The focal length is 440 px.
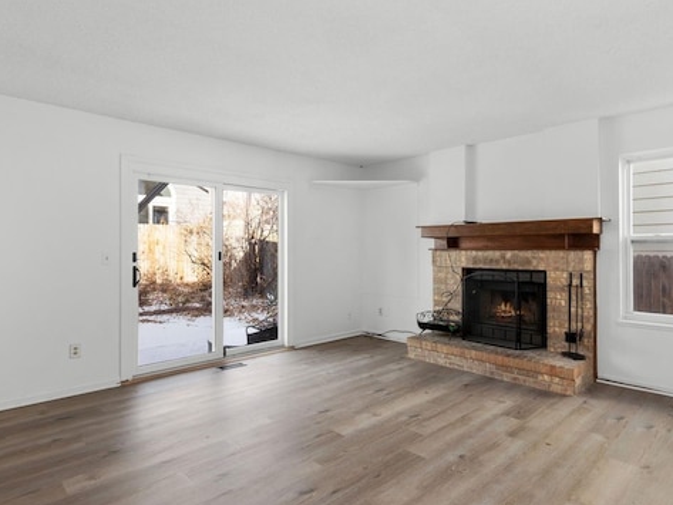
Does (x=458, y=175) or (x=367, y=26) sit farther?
(x=458, y=175)

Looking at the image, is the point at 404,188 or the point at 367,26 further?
the point at 404,188

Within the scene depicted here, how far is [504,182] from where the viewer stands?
474 centimetres

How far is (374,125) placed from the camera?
422 cm

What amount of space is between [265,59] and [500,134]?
9.19 feet

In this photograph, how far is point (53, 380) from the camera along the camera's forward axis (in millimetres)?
3776

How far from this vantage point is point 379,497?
222 cm

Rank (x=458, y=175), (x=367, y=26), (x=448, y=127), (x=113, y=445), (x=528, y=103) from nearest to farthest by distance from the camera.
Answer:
(x=367, y=26) → (x=113, y=445) → (x=528, y=103) → (x=448, y=127) → (x=458, y=175)

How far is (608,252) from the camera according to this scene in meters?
3.91

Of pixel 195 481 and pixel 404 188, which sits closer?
pixel 195 481

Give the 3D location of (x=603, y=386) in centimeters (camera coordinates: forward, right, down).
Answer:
(383, 241, 120)

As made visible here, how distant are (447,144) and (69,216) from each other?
12.6 ft

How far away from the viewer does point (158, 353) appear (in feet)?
14.8

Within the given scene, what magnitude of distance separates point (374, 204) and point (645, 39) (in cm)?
401

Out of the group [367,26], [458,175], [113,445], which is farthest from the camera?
[458,175]

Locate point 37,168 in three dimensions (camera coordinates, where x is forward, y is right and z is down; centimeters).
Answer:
(369, -244, -69)

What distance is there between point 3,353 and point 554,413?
426cm

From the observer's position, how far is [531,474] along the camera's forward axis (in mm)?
2386

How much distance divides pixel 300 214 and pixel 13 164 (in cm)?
293

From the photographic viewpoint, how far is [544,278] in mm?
4314

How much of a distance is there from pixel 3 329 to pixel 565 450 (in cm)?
415

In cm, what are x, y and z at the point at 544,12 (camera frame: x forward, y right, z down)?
(214, 106, -122)

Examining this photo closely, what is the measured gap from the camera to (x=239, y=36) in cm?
246
